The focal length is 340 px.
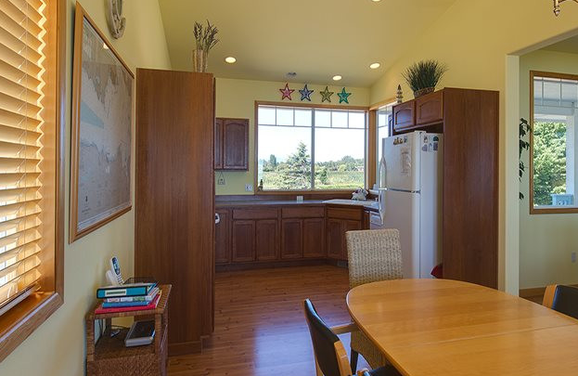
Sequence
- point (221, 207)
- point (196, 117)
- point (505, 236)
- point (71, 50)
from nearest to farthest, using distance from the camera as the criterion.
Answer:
point (71, 50) → point (196, 117) → point (505, 236) → point (221, 207)

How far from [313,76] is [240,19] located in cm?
163

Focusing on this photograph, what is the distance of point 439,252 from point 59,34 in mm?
3383

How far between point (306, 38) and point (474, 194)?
2.73 meters

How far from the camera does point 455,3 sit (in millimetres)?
3685

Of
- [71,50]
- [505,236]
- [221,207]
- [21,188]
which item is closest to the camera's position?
[21,188]

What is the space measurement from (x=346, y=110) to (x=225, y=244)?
2952mm

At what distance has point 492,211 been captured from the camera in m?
3.25

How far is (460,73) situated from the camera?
144 inches

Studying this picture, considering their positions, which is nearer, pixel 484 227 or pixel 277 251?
pixel 484 227

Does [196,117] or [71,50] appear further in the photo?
[196,117]

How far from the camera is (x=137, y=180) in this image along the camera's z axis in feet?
8.21

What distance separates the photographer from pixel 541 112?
12.9 ft

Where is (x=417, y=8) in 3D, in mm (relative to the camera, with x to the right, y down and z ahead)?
(1480, -2074, 3799)

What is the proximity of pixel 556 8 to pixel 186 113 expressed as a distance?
7.58 ft

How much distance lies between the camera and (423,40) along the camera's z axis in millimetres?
4241

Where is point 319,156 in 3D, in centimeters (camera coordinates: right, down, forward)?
(51, -53, 557)

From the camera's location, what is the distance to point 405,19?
3.96m

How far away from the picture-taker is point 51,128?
1.10 m

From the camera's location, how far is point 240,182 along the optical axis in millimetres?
5245

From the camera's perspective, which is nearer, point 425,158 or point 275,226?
point 425,158

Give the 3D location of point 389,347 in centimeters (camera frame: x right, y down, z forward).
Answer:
(36, 57, 124)

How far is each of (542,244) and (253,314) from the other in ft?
10.9
